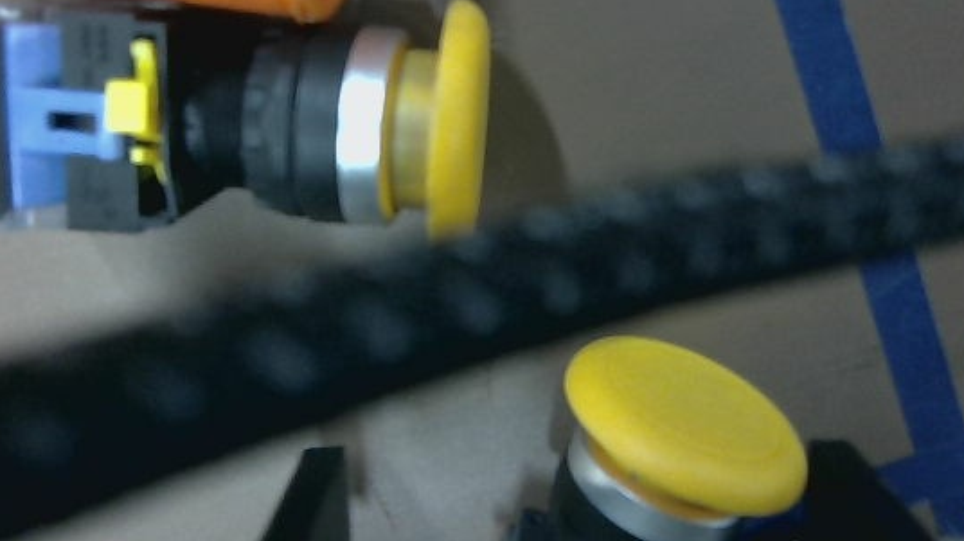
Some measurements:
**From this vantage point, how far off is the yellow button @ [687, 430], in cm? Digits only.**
12.2

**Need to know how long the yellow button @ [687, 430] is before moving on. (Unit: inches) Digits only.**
1.4

